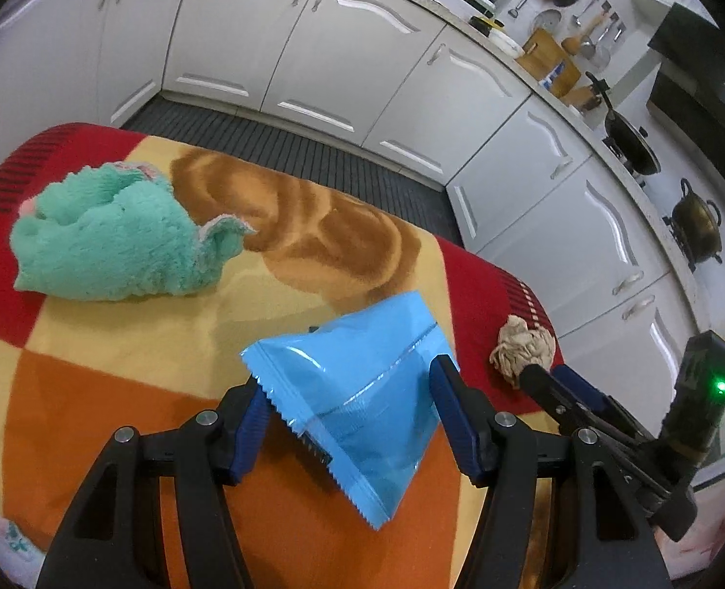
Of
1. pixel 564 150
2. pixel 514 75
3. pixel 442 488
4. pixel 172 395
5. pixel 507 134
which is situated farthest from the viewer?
pixel 507 134

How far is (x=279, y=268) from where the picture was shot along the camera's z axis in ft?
0.549

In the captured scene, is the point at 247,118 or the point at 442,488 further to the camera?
the point at 247,118

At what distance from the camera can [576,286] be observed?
2.260ft

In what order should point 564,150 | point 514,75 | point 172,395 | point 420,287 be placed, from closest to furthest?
point 172,395, point 420,287, point 564,150, point 514,75

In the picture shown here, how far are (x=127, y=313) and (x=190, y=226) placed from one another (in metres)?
0.056

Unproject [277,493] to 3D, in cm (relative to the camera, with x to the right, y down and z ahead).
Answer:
(-3.8, 9.0, 10.9)

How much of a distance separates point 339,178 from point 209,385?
107.6cm

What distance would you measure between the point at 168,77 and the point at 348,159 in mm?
863

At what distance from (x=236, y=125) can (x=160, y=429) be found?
1.191 metres

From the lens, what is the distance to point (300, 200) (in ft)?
0.661

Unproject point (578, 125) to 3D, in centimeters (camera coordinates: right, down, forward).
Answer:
(71.4, -54.7, 67.2)

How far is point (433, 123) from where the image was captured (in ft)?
3.487

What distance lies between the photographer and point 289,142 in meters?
1.048

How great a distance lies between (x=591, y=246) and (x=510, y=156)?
0.526 meters

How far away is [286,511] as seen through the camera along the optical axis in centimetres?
10.6

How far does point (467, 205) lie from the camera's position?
1198 millimetres

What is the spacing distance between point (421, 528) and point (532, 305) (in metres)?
0.258

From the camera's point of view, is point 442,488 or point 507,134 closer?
point 442,488

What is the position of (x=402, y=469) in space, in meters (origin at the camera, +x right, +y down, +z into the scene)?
(0.017, 0.071, 0.106)

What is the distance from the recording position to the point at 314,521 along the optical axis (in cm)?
10.9

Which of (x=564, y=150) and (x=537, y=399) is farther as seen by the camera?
(x=564, y=150)

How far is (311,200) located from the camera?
0.678 ft
